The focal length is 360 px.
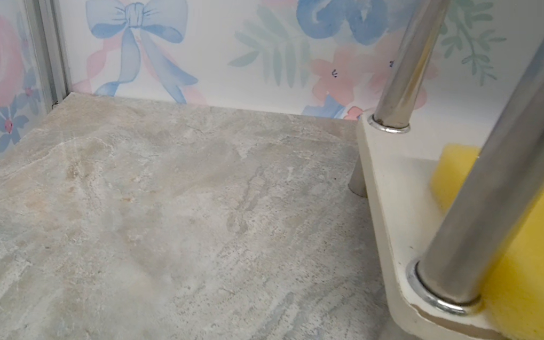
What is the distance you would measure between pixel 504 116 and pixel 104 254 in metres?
0.240

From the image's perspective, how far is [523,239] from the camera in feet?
0.625

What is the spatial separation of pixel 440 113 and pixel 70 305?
1.574ft

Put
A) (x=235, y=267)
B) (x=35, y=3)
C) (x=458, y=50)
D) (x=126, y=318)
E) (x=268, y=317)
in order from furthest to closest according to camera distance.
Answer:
(x=458, y=50)
(x=35, y=3)
(x=235, y=267)
(x=268, y=317)
(x=126, y=318)

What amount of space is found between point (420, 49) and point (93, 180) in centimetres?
28.8

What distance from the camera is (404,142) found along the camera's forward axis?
30.9 centimetres

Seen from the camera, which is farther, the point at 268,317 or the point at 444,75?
the point at 444,75

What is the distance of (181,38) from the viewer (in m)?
0.461

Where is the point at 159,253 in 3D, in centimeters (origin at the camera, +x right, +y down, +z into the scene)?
(-8.7, 6.0, 26.3)

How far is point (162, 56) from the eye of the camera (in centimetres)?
47.2

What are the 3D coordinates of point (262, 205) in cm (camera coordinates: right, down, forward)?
(-1.2, 3.0, 32.9)

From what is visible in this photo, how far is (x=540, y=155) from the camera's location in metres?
0.147

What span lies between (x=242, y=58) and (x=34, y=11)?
0.282 m

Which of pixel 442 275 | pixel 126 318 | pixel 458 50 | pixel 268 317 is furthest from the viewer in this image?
pixel 458 50

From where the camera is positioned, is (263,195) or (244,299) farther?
(263,195)

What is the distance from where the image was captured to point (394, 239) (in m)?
0.216

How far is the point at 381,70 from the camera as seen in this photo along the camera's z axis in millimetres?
494

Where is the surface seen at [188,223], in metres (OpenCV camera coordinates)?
(-0.071, 0.043, 0.293)

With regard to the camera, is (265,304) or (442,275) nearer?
(442,275)

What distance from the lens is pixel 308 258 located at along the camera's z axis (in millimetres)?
288

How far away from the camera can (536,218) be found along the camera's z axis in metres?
0.205

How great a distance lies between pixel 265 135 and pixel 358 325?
0.740ft

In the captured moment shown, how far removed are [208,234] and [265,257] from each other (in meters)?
0.047
